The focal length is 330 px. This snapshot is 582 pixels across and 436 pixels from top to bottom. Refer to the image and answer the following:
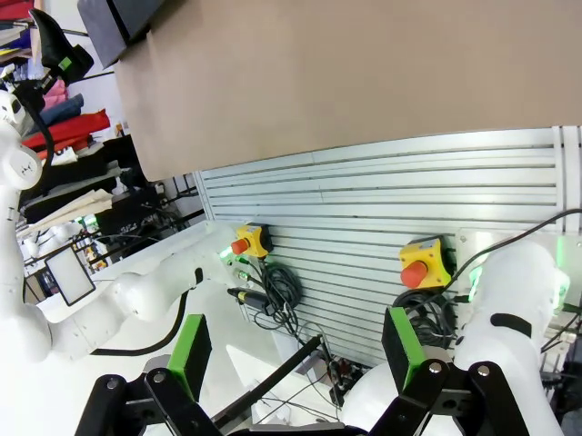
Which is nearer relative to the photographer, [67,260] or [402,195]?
[402,195]

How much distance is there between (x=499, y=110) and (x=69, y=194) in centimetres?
204.8

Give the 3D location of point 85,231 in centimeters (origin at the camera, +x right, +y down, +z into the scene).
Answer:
(-189.5, 5.2, 262.9)

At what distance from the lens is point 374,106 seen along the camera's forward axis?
1.332 ft

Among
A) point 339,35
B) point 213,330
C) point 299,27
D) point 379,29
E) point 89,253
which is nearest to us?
point 379,29

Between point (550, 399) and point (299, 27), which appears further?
point (550, 399)

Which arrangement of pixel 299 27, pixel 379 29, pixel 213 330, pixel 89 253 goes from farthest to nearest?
1. pixel 89 253
2. pixel 213 330
3. pixel 299 27
4. pixel 379 29

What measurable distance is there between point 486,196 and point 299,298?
22.72 inches

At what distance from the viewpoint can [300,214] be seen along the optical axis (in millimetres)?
792

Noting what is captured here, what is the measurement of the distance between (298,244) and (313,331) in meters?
0.293

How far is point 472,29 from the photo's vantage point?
0.277m

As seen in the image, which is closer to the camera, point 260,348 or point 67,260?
point 67,260

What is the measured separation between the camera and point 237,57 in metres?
0.526

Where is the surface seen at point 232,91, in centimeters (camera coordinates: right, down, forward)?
(-10.8, -24.9, 57.1)

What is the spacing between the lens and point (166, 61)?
0.674m

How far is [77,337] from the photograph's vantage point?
0.677m

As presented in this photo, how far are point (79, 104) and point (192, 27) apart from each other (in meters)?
1.554

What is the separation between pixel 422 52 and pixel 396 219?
34.4 cm

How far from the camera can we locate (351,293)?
781 millimetres

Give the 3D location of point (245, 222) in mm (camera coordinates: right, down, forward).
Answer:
(-132, -8, 964)

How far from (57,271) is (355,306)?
0.980 m

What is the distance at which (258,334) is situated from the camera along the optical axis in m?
1.216

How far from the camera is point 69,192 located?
1.631 metres
